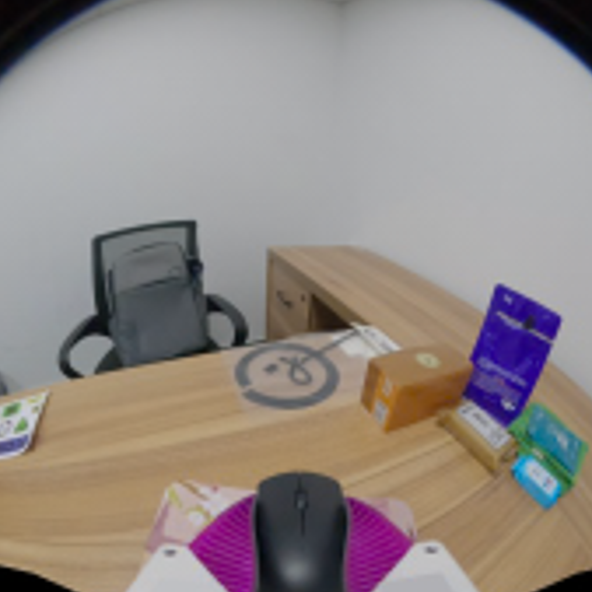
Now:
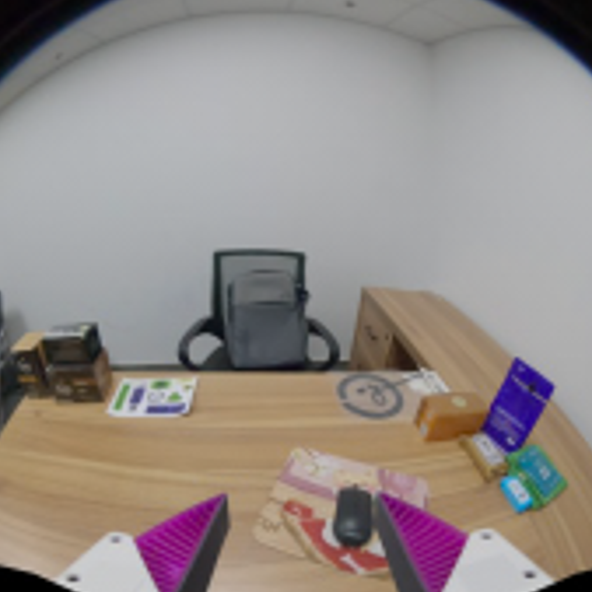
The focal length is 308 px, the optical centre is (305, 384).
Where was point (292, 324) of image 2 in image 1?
[186, 303]
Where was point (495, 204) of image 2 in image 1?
[419, 138]
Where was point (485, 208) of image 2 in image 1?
[406, 144]
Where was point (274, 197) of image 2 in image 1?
[162, 169]
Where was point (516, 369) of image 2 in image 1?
[502, 301]
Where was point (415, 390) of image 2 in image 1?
[352, 355]
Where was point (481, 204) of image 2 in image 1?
[401, 141]
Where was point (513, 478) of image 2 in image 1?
[527, 459]
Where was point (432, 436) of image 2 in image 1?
[396, 420]
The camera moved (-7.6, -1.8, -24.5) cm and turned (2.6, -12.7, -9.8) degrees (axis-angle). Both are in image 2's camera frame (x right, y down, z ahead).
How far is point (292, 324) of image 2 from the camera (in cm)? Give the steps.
Match in image 1: (186, 303)
Lens distortion: too large to triangulate
Depth ≈ 123.6 cm
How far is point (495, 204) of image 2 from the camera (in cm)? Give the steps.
Match in image 1: (419, 138)
Lens distortion: too large to triangulate
Depth ≈ 98.2 cm
